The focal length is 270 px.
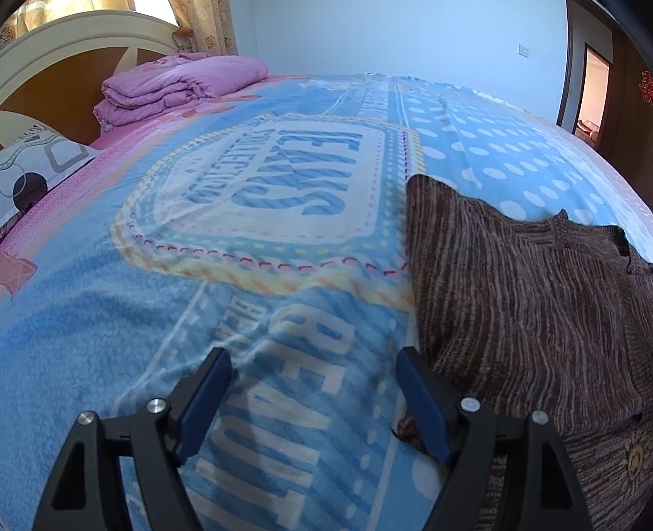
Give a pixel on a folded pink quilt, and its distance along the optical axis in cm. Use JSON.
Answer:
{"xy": [179, 88], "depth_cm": 53.7}

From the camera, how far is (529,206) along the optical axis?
0.714ft

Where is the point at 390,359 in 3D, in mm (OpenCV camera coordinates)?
(29, 41, 111)

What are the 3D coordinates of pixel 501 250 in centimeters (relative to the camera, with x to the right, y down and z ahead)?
(11.5, -1.2, 14.9)

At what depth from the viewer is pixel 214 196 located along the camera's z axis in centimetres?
21.3

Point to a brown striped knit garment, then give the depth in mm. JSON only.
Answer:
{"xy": [529, 298], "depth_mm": 124}

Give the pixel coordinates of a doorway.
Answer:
[594,101]

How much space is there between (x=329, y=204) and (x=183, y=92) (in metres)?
0.684

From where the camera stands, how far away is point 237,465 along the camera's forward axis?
77 mm

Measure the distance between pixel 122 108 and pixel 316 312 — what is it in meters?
0.926

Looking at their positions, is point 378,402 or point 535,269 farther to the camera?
point 535,269

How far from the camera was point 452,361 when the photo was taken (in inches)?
3.99

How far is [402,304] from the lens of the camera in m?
0.131

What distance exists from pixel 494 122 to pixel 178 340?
0.667 m

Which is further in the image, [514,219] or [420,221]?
[514,219]

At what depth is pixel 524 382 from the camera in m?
0.090

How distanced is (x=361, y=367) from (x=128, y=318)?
0.129m

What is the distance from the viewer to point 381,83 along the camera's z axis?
66.6 cm

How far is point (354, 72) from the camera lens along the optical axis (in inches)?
62.92

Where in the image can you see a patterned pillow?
(17, 184)

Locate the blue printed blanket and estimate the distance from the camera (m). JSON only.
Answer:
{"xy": [231, 316], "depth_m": 0.126}

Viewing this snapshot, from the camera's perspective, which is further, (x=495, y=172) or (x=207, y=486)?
(x=495, y=172)
